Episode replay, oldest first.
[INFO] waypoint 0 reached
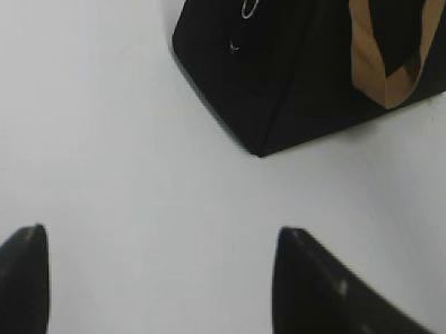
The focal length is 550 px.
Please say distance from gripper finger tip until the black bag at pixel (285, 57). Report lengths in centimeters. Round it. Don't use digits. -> Twenty-nine centimetres.
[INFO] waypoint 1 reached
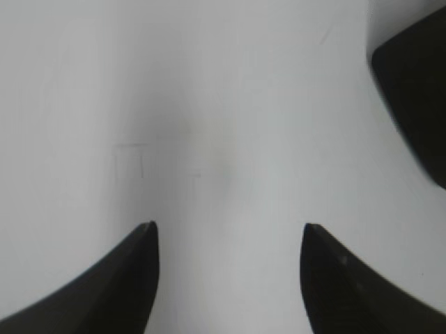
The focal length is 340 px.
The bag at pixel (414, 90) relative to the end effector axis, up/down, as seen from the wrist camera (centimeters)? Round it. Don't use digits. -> Up by two centimetres.
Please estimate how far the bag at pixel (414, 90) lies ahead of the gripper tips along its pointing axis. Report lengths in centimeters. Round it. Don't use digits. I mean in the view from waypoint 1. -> Twenty-two centimetres.
